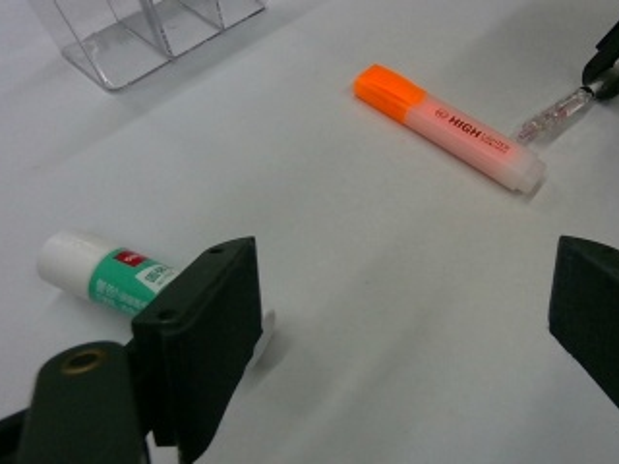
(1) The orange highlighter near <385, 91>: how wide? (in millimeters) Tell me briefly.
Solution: Width-wise, the orange highlighter near <385, 91> comes in at 23 millimeters.
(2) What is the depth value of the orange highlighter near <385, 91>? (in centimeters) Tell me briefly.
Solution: From the lens, the orange highlighter near <385, 91> is about 24.7 centimeters away.
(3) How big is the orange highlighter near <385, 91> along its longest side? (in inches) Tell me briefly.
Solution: Judging from the image, the orange highlighter near <385, 91> is about 4.8 inches long.
